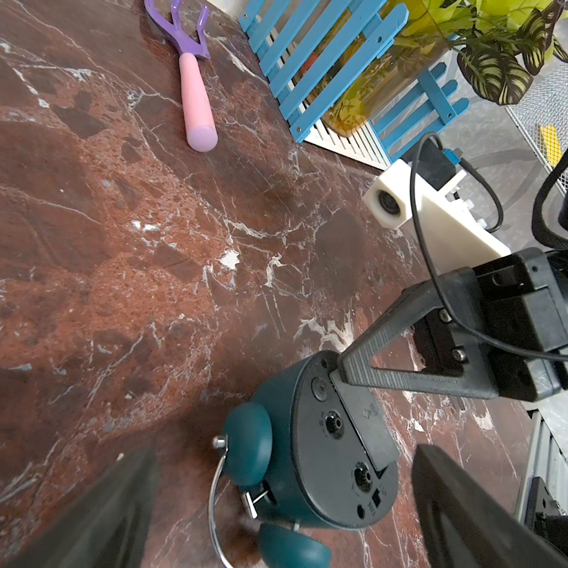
**Question:** Moving forward 53 centimeters along where it's aimed, does the hand stay short of the pink handle?
(A) Yes
(B) No
**Answer:** B

**Question:** How far do the fingertips need to slide left or right to match up with the pink handle?
(A) 8 centimeters to the left
(B) 8 centimeters to the right
**Answer:** A

**Question:** by how far is the pink handle above or below the gripper axis in the wrist cam image
(A) 9 centimeters down
(B) 9 centimeters up
**Answer:** B

